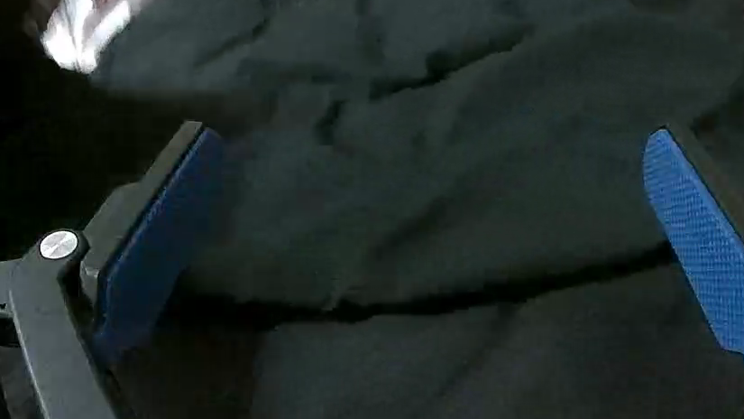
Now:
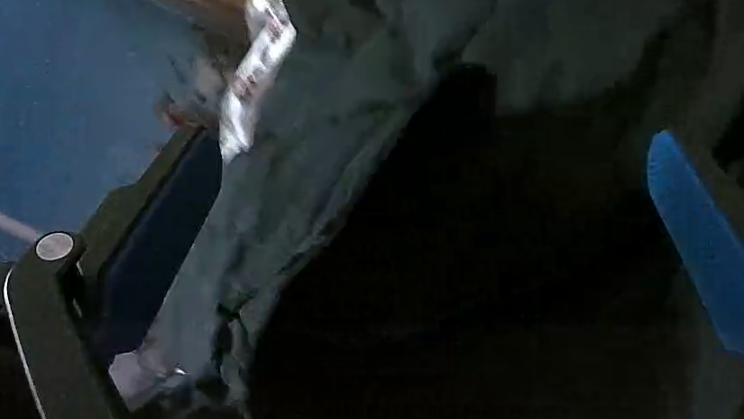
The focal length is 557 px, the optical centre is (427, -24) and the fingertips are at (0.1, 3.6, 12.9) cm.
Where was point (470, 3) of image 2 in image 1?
[493, 22]
